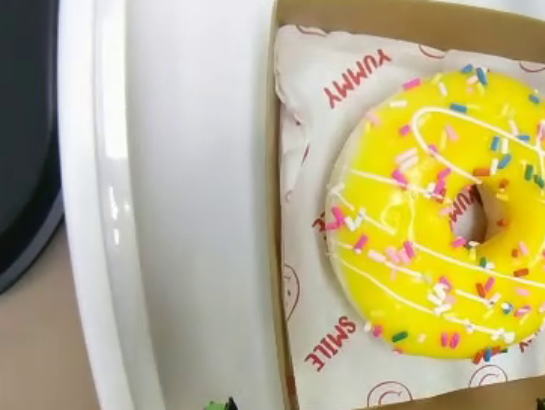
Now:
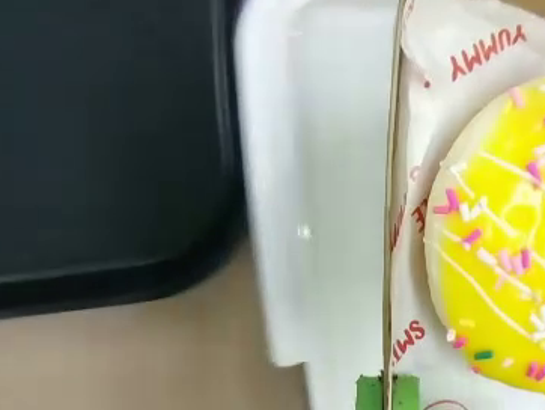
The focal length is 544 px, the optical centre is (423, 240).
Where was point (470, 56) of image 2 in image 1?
moved
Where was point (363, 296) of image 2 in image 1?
[251, 321]
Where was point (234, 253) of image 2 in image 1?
[55, 254]
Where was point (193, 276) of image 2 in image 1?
out of view
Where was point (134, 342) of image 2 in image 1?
out of view
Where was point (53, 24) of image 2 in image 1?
out of view
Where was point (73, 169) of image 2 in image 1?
out of view
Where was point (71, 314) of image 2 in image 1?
out of view
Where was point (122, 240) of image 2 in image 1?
out of view
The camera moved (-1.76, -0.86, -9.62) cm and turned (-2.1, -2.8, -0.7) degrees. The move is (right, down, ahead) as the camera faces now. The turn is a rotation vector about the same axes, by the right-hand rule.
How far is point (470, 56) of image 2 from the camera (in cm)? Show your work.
Match in image 1: it moved, so can't triangulate
Depth by eye ~ 13.0 cm
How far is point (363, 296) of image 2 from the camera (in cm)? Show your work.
Match in image 1: (251, 321)
Lens distortion: too large to triangulate
Depth by eye ~ 26.8 cm
